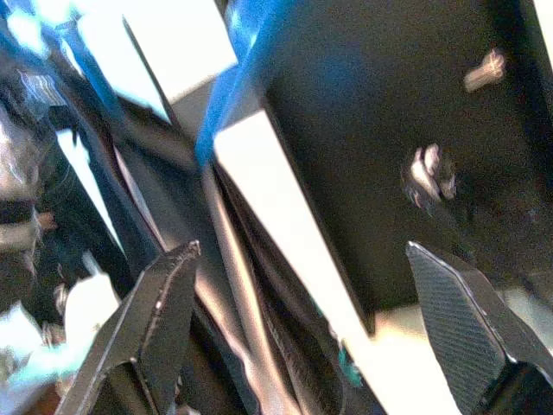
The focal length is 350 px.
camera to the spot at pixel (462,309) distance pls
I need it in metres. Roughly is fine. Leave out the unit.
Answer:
0.08
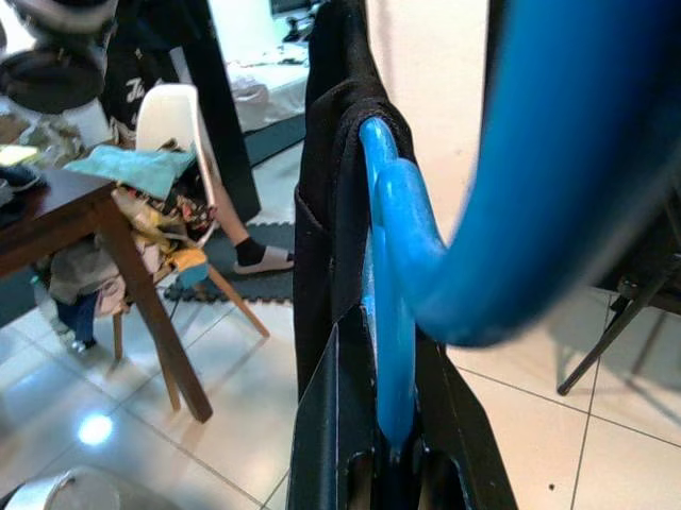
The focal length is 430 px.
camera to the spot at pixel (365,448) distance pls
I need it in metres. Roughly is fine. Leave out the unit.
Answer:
0.06
